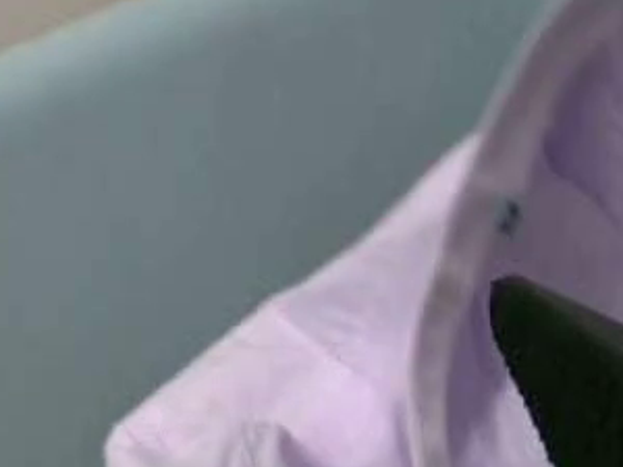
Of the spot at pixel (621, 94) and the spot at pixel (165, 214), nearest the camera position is the spot at pixel (621, 94).
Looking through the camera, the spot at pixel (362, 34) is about 66.7 centimeters away.
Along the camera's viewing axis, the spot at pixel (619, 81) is 38.5 centimeters out.
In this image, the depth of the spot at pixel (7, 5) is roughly 62.9 centimeters.
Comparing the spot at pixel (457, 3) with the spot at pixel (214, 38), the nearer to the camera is the spot at pixel (214, 38).
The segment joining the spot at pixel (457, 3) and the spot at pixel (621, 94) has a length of 35.2 centimeters.
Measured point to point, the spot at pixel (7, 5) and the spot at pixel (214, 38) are 21.7 centimeters apart.
